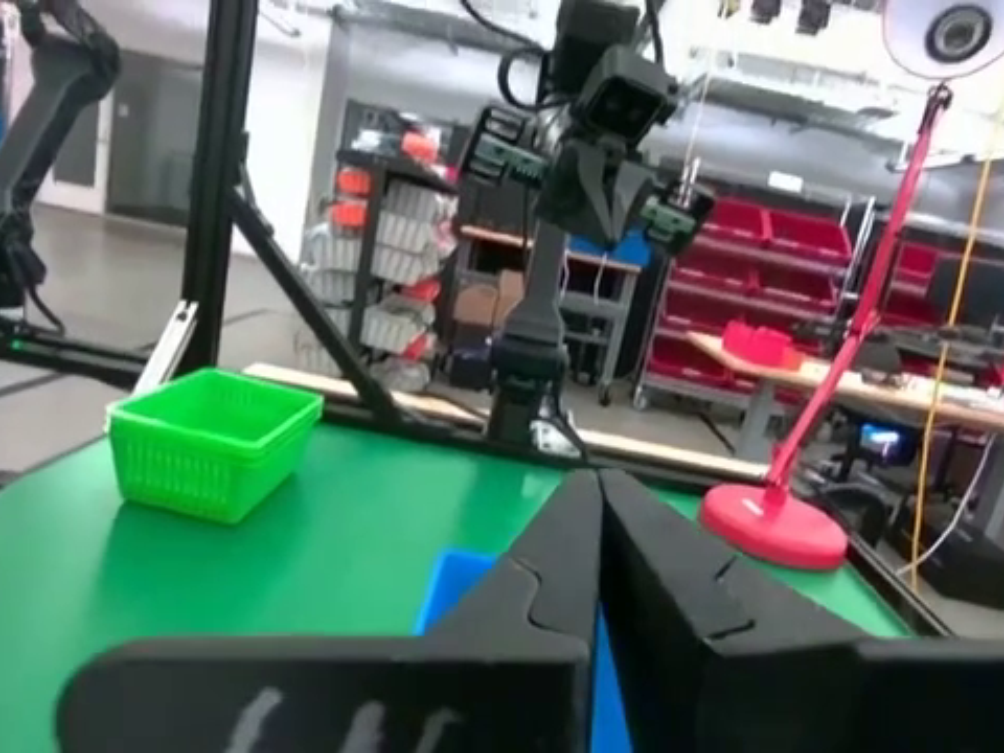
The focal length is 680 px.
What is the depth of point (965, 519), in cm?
286.9
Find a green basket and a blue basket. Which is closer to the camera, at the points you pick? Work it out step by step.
Green basket: pixel (254, 419), depth ≈ 60.7 cm
Blue basket: pixel (463, 565), depth ≈ 38.3 cm
Depths: 38.3 < 60.7
Closer: blue basket
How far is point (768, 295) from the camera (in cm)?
405.9
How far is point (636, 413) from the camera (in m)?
4.129
